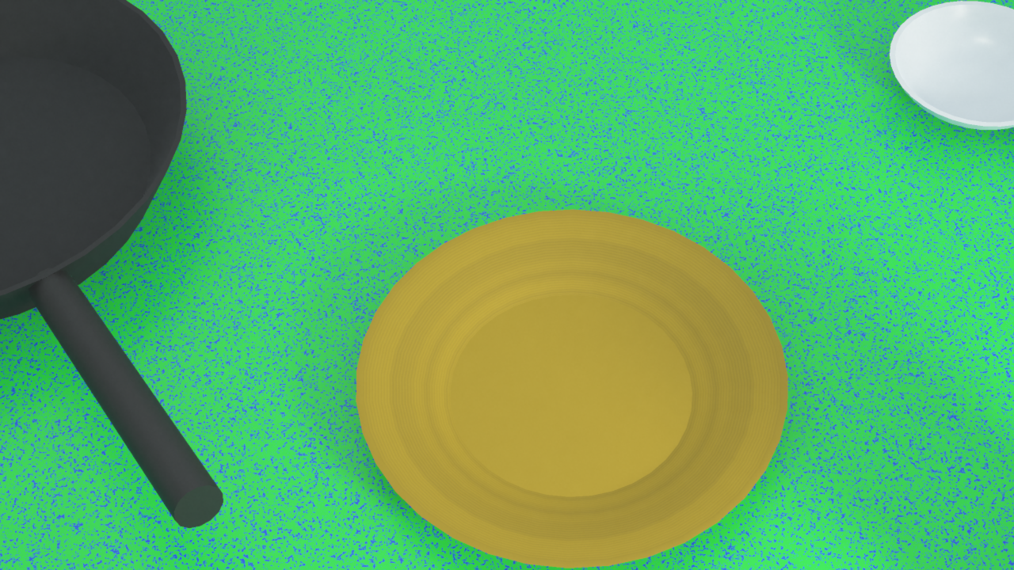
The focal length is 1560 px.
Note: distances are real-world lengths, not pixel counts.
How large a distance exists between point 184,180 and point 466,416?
0.217 metres

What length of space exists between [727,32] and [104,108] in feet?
1.158

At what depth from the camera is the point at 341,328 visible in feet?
2.536

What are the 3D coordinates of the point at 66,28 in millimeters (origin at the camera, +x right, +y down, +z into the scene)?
(-248, -144, 879)

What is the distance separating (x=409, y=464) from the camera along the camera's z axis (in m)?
0.707

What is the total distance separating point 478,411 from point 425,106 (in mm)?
206

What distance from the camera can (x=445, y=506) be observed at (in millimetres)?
692

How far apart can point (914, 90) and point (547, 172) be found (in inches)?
8.09

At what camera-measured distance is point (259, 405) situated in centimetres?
74.7

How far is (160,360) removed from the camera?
76.4 centimetres

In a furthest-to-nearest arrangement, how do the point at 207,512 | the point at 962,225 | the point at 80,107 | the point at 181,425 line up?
1. the point at 80,107
2. the point at 962,225
3. the point at 181,425
4. the point at 207,512

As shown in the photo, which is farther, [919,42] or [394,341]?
[919,42]

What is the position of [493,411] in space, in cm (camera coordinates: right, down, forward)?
(-0.6, 5.9, 73.6)

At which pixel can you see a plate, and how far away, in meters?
(572,389), 0.743 meters

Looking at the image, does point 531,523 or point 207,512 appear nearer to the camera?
point 207,512

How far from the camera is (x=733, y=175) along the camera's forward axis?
2.715 ft

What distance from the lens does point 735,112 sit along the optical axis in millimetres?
855

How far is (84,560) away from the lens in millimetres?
699
